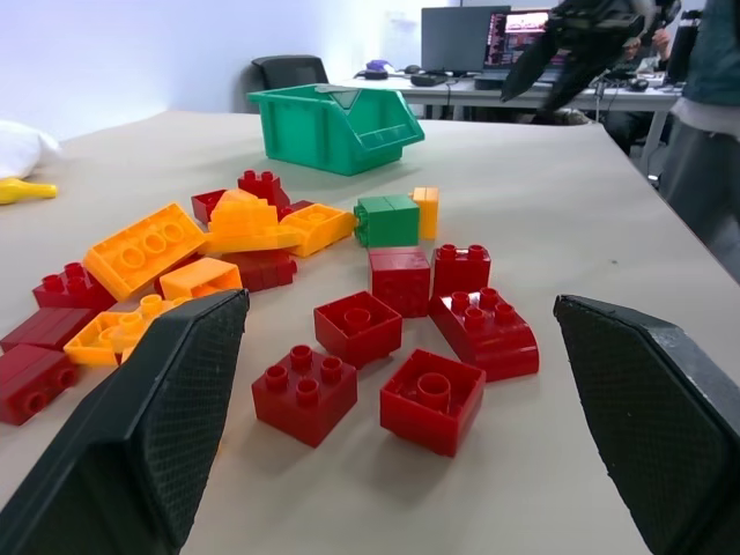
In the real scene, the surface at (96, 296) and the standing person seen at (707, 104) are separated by 110.0 cm, point to point.
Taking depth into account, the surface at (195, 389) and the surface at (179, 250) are 22.0 cm apart.
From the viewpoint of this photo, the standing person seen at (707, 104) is 88.9 cm away.
